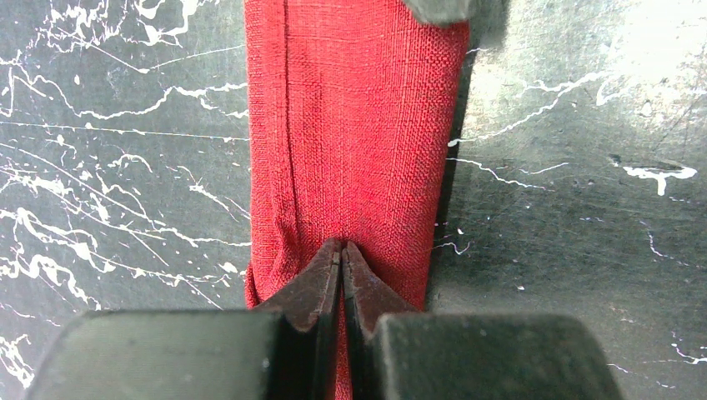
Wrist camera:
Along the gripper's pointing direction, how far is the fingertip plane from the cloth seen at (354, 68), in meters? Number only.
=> 0.034
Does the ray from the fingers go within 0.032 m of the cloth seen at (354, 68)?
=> No.
